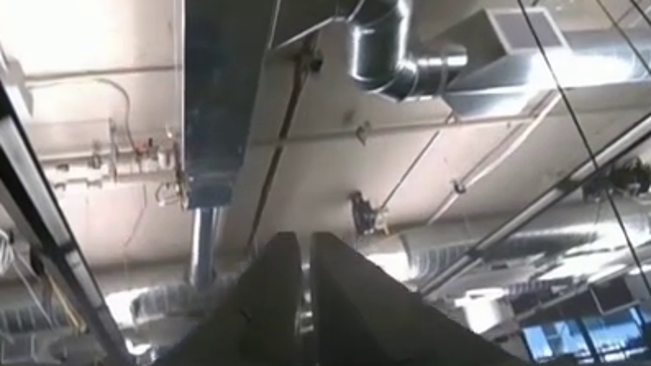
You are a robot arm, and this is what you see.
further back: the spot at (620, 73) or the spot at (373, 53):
spot at (620, 73)
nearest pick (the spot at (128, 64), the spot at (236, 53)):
spot at (236, 53)
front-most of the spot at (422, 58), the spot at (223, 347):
spot at (223, 347)
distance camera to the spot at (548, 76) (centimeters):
298
